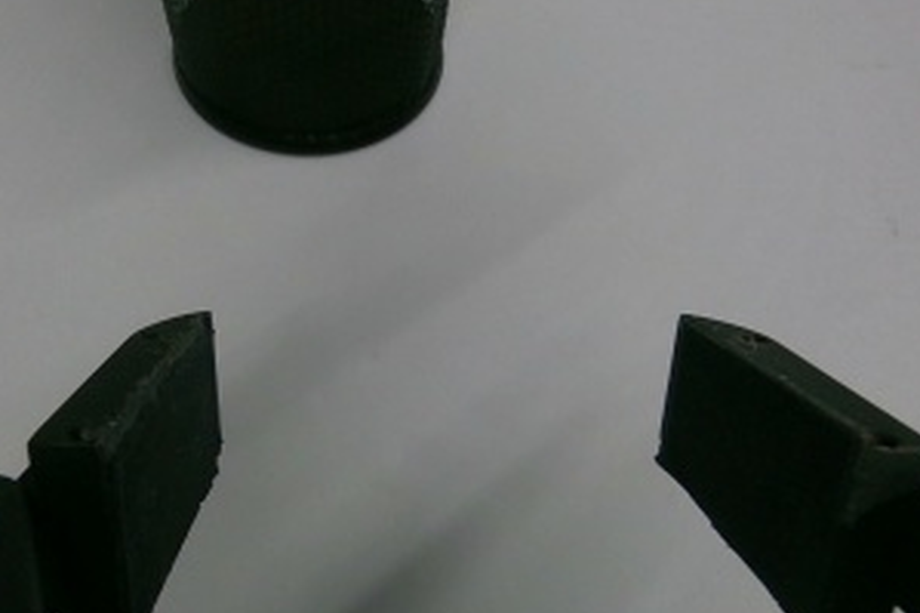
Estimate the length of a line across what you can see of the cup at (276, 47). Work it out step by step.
Physical span ≈ 7.5 cm
Endpoints: (173, 47), (441, 47)
Span in pixels = 441 − 173 = 268 px
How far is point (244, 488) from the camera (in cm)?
15.4
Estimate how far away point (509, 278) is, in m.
0.182
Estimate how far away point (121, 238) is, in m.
0.180
